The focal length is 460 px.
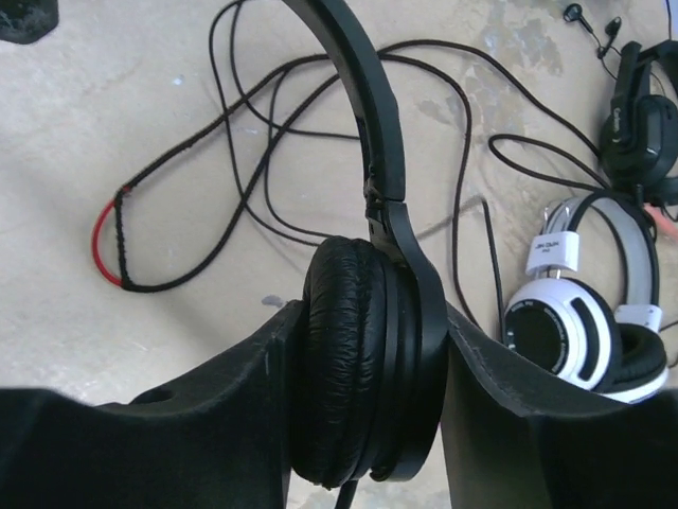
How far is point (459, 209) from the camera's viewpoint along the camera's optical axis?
0.393 metres

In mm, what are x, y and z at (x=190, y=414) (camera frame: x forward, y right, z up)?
(60, -19, -20)

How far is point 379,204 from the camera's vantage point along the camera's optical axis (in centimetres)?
12.1

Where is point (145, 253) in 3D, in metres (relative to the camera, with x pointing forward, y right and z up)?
(0.302, -0.123, 0.000)

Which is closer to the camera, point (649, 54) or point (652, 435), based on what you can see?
point (652, 435)

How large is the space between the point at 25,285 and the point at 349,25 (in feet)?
0.849

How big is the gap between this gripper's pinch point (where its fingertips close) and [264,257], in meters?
0.193

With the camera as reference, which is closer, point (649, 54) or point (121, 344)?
point (121, 344)

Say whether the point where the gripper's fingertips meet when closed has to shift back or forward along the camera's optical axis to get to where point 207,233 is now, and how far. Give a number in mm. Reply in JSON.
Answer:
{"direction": "forward", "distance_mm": 167}

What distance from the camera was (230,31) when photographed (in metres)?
0.316

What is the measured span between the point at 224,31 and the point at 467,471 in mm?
312

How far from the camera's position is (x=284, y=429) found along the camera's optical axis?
0.372ft

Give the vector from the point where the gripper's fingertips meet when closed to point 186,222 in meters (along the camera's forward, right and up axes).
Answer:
(0.162, -0.109, 0.039)

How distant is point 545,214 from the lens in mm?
431

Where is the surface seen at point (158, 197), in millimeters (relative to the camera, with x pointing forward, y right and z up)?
(304, -115, 36)

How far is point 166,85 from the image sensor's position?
303mm

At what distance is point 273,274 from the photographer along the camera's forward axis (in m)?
0.334

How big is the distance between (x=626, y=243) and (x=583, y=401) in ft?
1.569

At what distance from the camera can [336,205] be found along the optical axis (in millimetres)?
350

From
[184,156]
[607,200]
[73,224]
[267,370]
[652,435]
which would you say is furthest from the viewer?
[607,200]

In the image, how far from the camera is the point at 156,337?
1.007 feet

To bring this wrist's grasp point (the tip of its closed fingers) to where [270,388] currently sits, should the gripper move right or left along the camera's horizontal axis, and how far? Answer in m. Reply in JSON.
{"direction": "left", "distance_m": 0.024}

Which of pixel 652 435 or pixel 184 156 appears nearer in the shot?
pixel 652 435

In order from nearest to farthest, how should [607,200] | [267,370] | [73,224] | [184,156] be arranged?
[267,370] < [73,224] < [184,156] < [607,200]

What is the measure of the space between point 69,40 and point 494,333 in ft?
1.258

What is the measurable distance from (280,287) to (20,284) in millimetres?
154

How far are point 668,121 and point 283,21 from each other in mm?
345
